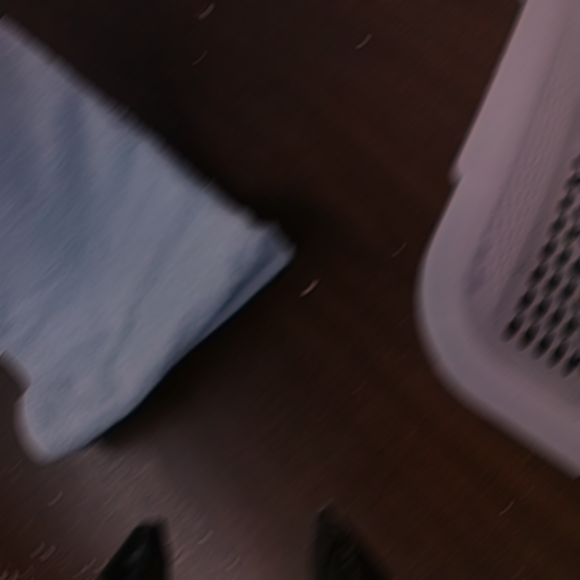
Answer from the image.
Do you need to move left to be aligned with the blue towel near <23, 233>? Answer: Yes.
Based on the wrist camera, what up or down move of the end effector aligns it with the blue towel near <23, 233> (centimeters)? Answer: Approximately 2.3 cm up.
